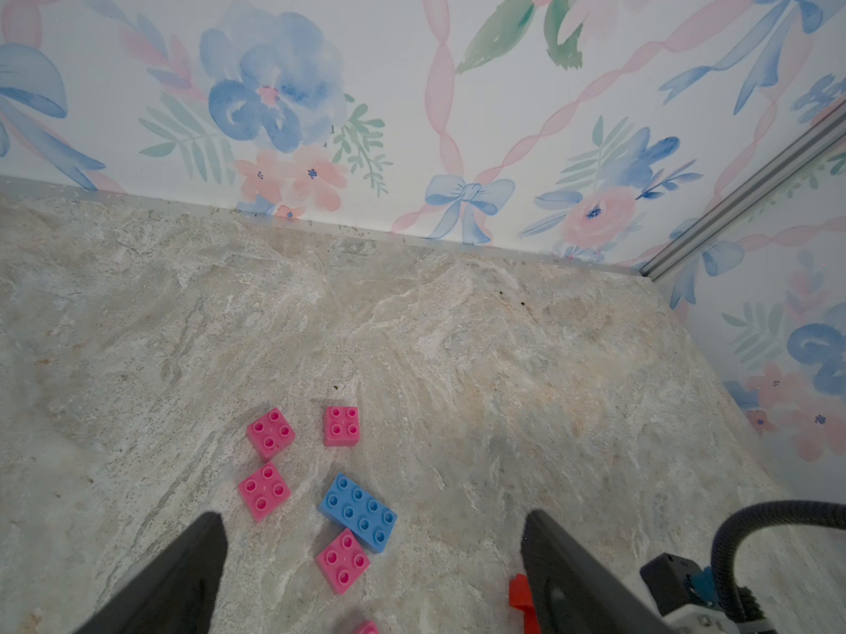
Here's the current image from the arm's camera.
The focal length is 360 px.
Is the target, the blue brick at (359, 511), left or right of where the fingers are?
left
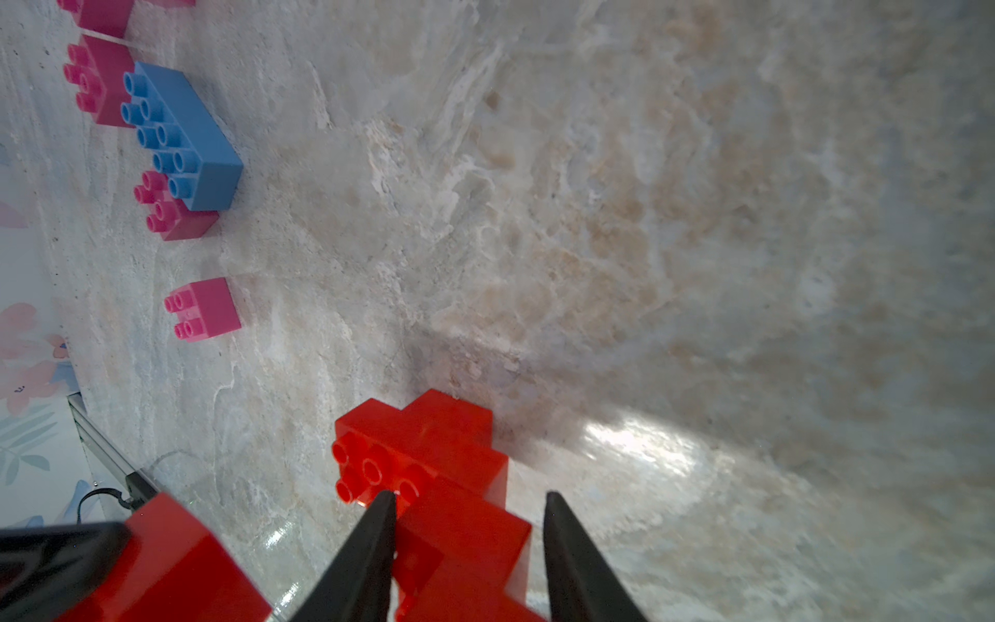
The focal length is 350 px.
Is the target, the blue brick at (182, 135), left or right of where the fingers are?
left
